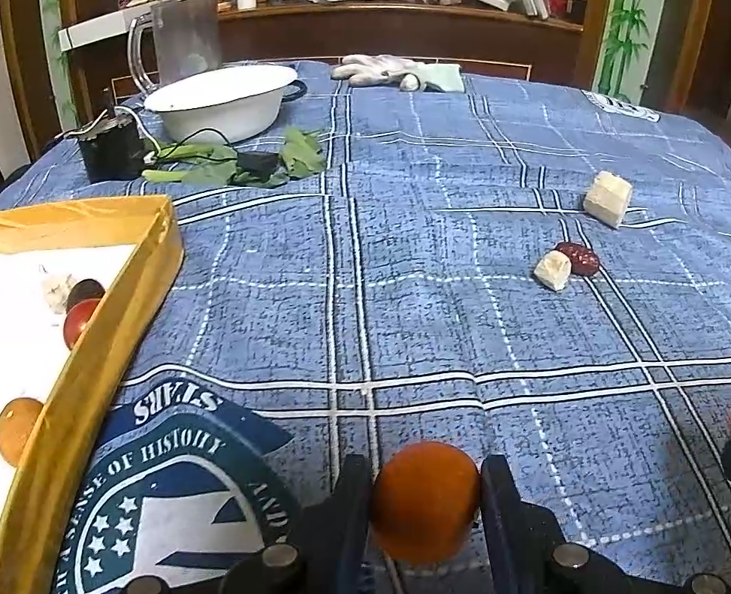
how about the tabletop at x=430, y=321, is it farther than 500 mm from the camera
Reply YES or NO.
NO

Estimate the distance from the camera to the spot at x=688, y=532. (Unit: millimetres) Reply in plain English.
The spot at x=688, y=532 appears at a camera distance of 133 mm.

Of the orange at x=424, y=502 and the yellow-rimmed tray at x=55, y=434, which one is farther from the camera? Reply in plain English.
Checking the yellow-rimmed tray at x=55, y=434 against the orange at x=424, y=502, the farther from the camera turns out to be the yellow-rimmed tray.

